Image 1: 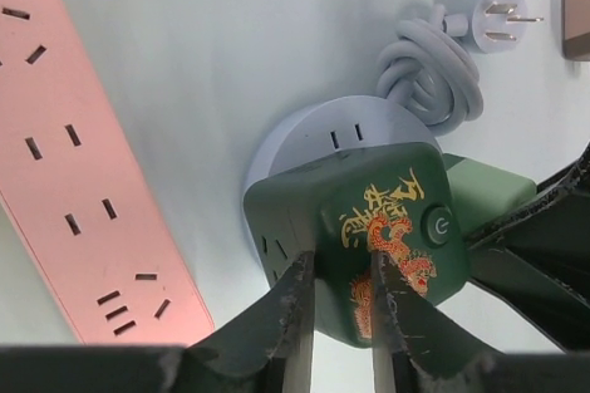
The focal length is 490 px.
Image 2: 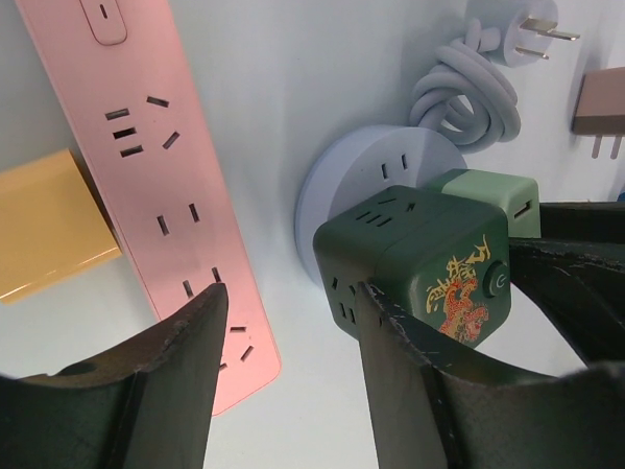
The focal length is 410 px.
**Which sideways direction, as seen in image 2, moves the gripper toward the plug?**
right

